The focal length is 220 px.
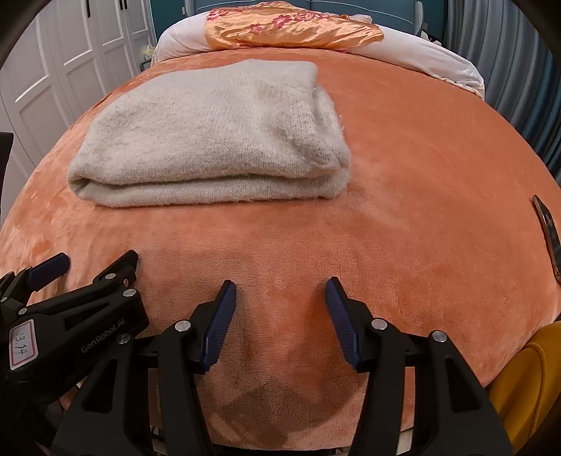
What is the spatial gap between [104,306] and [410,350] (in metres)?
0.129

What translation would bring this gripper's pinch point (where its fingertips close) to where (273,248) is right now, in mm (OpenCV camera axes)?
(-5, -24, 1)

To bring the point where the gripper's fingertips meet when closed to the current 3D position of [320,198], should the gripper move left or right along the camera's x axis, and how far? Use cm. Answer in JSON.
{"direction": "right", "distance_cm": 2.8}

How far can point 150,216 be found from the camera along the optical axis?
0.145 m

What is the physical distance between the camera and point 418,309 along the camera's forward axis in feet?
0.336

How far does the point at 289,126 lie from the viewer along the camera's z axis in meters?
0.119

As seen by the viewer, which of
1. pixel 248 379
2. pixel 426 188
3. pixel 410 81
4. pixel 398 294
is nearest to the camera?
pixel 248 379

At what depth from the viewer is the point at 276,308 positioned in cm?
10.9

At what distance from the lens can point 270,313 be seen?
10.7 cm

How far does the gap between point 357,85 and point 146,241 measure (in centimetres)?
42.4

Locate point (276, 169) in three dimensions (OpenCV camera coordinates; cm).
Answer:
(-0.2, -3.6, 12.8)

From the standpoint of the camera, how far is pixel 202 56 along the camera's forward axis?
24.39 inches

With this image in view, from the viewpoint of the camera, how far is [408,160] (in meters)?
0.186

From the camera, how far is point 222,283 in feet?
0.382

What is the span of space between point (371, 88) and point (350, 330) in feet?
1.391

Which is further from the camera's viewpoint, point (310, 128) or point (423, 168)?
point (423, 168)

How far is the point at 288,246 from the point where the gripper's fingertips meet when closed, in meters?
0.026

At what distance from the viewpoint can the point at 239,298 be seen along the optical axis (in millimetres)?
112

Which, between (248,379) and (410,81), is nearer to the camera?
(248,379)

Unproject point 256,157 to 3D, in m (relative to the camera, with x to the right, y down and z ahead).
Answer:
(-0.015, -0.042, 0.125)

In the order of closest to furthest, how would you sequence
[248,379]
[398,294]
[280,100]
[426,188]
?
[248,379] → [398,294] → [280,100] → [426,188]

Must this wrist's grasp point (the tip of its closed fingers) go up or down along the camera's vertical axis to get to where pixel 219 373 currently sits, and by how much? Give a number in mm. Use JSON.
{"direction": "down", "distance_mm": 38}

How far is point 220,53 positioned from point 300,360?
940 millimetres

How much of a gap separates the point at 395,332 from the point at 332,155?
0.319 feet

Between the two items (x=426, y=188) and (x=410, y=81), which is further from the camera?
(x=410, y=81)

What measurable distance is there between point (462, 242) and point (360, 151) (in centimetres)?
12.7

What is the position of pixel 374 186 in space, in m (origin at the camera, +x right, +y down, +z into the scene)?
(0.076, -0.033, 0.161)
